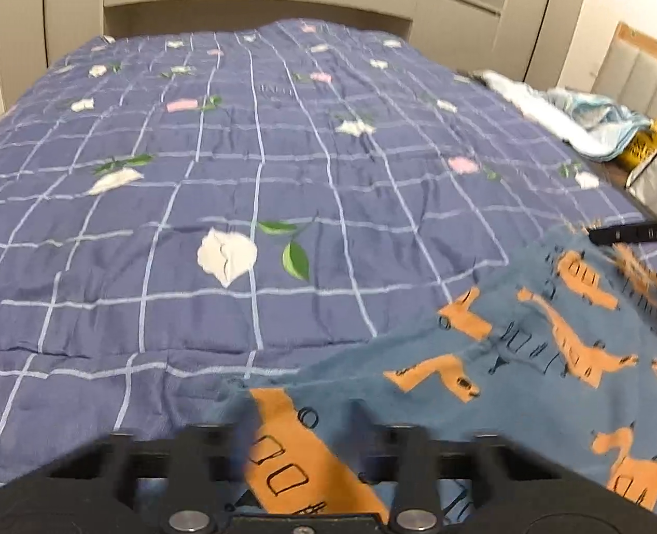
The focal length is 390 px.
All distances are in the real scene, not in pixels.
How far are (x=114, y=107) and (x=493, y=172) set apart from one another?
0.50 meters

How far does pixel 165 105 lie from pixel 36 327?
0.38 metres

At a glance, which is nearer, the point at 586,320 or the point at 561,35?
the point at 586,320

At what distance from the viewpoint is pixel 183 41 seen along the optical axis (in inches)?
33.61

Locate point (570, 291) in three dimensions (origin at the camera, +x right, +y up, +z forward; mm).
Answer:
(197, -14, 271)

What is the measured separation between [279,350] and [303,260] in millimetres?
74

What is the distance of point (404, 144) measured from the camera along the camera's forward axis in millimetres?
435

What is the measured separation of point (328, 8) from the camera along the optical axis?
4.912 feet

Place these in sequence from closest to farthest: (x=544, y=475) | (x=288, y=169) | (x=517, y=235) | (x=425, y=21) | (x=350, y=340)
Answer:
(x=544, y=475) < (x=350, y=340) < (x=517, y=235) < (x=288, y=169) < (x=425, y=21)

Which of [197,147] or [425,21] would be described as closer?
[197,147]

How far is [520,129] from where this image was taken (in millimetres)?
575

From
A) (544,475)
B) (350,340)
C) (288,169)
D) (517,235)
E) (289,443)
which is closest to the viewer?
(544,475)

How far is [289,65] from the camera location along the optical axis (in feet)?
2.31

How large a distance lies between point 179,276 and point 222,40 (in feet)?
3.15

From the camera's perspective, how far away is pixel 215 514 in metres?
0.06

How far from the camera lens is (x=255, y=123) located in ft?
1.42

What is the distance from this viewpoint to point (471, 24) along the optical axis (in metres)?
1.57

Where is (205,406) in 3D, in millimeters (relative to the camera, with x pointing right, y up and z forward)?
(-59, -65, 169)

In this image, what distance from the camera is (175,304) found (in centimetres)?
21.2

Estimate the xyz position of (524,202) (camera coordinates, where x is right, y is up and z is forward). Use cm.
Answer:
(20.4, 7.2, 36.5)

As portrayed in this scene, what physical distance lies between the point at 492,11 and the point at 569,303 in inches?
77.13

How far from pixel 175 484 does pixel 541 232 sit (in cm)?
35.9

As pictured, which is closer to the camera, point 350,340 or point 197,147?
point 350,340
